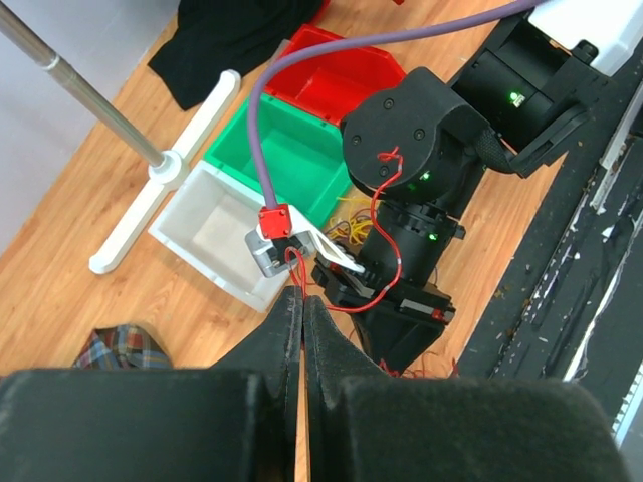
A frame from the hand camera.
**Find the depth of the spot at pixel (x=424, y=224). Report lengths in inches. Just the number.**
12.0

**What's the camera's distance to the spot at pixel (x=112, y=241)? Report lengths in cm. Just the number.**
63.5

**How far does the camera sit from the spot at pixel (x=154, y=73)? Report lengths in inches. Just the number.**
29.8

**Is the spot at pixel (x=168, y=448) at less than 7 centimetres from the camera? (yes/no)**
yes

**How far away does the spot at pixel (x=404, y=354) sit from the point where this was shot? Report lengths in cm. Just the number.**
35.6

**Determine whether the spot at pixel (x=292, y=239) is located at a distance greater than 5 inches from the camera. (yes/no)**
yes

